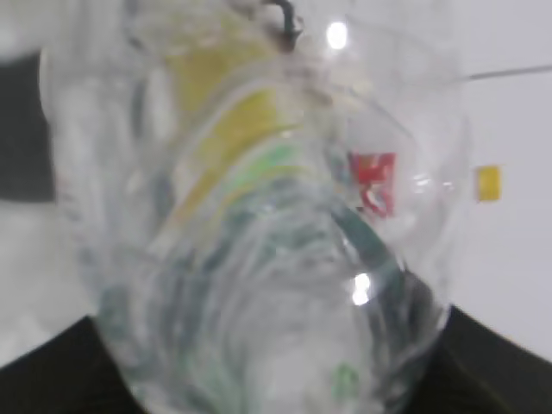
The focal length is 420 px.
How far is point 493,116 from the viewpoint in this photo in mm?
413

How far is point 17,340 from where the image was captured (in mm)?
273

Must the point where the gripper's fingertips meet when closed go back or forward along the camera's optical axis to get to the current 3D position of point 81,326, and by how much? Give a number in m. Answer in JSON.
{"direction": "back", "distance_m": 0.043}

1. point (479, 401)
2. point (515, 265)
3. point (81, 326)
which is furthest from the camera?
point (515, 265)

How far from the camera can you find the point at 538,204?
1.329ft

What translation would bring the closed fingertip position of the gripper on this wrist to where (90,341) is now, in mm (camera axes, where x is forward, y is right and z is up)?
(-48, -31, 0)

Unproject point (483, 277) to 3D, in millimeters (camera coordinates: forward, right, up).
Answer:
(405, 195, -82)

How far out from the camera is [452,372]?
6.5cm

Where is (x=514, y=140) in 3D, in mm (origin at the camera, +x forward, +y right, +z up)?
(410, 227, 49)

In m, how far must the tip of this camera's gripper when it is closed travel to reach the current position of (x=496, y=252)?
0.355

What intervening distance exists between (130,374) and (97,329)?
1.3cm

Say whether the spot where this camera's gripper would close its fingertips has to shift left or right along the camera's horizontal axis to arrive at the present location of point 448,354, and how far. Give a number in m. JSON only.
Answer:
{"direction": "right", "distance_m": 0.029}

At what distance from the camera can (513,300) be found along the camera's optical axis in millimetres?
401

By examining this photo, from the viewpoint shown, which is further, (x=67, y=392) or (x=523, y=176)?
(x=523, y=176)

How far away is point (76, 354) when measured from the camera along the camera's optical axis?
0.226 feet

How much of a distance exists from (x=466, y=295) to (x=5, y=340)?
37.5 cm

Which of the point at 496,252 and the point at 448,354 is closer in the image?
the point at 448,354

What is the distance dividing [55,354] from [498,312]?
42.1cm

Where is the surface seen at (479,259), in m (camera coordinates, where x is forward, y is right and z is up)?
(0.407, 0.192, -0.065)

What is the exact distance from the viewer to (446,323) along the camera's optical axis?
0.082 meters

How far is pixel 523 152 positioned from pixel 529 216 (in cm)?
6.2

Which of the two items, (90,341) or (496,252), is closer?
(90,341)

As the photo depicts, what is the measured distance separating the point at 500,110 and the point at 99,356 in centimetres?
43.5

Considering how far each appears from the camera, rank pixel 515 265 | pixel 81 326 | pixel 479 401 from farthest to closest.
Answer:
1. pixel 515 265
2. pixel 81 326
3. pixel 479 401

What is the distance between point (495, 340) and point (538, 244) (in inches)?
15.20

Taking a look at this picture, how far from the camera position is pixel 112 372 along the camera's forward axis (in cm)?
6.4

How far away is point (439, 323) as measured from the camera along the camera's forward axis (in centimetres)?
8.2
